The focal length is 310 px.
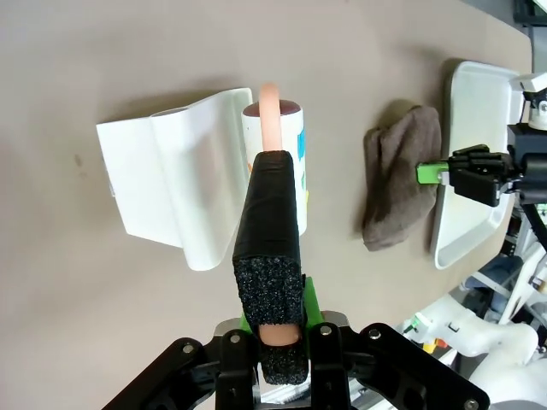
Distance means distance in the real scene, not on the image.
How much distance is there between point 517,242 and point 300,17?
6.360 ft

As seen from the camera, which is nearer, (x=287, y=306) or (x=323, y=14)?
(x=287, y=306)

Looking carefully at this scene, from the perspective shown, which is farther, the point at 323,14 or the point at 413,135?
the point at 413,135

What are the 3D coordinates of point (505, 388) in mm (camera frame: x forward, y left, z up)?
(522, -546, -404)

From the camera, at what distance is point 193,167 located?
0.578 ft

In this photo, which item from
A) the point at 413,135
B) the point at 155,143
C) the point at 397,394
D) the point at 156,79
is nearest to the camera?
the point at 397,394

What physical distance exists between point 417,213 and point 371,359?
0.30 metres

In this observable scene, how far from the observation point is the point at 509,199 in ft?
2.03

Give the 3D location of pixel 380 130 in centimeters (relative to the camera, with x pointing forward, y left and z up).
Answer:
(34.2, -12.0, 10.8)

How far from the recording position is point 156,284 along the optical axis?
29.4cm

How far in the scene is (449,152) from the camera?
0.40 m

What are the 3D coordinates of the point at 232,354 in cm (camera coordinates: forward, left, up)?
(9.4, 1.5, -4.4)

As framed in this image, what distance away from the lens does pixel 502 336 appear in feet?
2.12

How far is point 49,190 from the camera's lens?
0.21 m

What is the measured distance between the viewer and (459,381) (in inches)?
2.97

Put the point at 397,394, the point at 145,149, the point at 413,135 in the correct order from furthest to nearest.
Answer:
1. the point at 413,135
2. the point at 145,149
3. the point at 397,394

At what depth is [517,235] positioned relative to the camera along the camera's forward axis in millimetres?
1528

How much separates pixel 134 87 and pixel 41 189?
118 mm

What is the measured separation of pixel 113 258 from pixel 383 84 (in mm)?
347

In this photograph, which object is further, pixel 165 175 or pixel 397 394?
pixel 165 175

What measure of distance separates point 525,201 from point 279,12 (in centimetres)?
30.8

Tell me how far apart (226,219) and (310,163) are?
0.14 metres

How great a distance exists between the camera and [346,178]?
354mm
